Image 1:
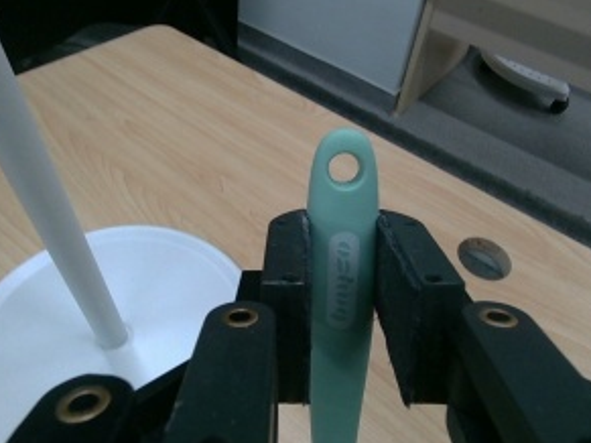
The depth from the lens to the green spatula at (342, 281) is 10.6 cm.
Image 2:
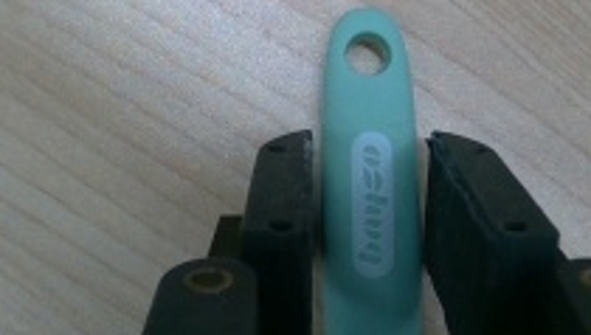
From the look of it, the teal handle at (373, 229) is 9.0 cm from the camera.
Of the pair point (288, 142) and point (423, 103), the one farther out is point (423, 103).
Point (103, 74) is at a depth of 11.3 cm.
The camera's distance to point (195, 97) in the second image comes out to 11.3 cm.
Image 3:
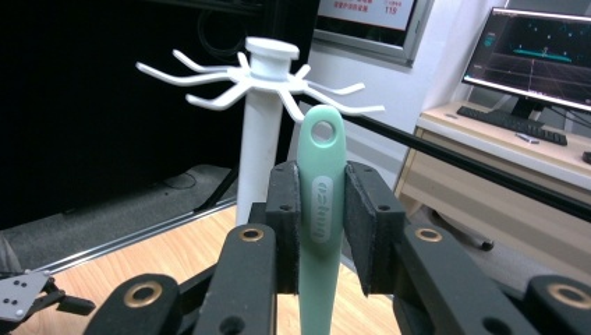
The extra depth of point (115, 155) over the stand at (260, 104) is 122.2 cm.
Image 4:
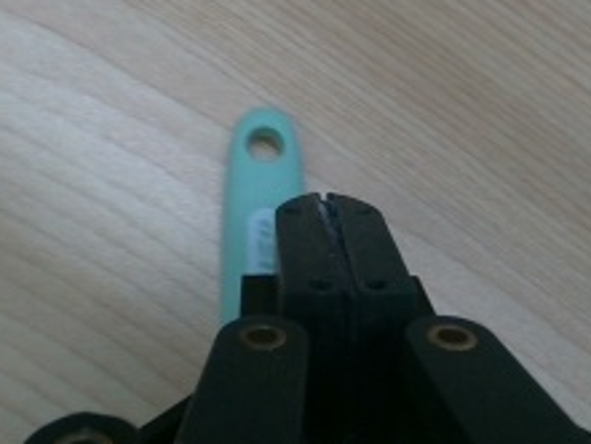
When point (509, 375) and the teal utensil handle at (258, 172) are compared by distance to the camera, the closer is point (509, 375).
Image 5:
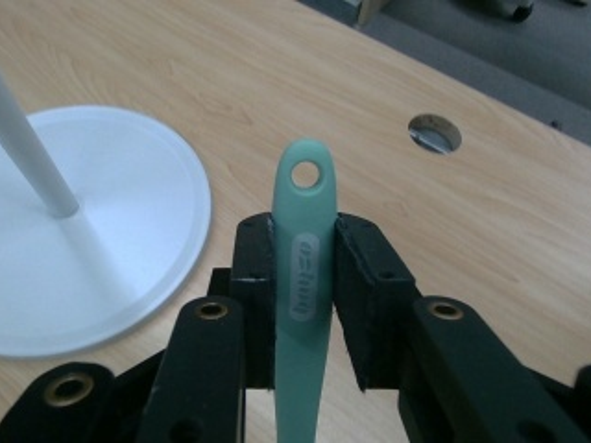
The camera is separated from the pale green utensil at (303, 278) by 10.5 cm.
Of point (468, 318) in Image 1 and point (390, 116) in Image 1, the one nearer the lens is point (468, 318) in Image 1.
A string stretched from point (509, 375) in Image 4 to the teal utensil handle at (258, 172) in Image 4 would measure 6.5 cm.
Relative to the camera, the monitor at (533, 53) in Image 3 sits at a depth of 136.2 cm.
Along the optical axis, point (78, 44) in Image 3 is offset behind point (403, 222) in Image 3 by 100.1 cm.
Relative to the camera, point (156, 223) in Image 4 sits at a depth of 12.1 cm.
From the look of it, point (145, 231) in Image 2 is 11.2 cm from the camera.
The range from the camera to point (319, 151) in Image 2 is 9.9 cm.
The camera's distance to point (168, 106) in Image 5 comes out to 35.5 cm.
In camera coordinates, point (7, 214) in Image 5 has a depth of 26.8 cm.
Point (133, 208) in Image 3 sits 153.9 cm from the camera.
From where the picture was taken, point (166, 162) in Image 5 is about 30.8 cm away.
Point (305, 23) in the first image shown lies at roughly 161.0 cm from the camera.
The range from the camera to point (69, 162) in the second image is 11.2 cm.
